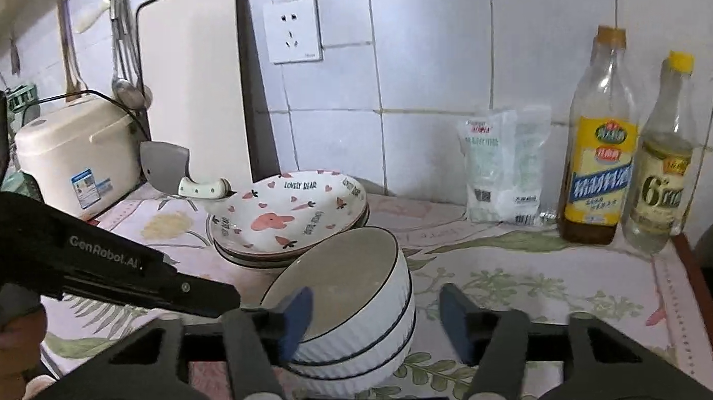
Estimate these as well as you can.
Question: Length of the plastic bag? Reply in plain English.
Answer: 13.8 centimeters or so.

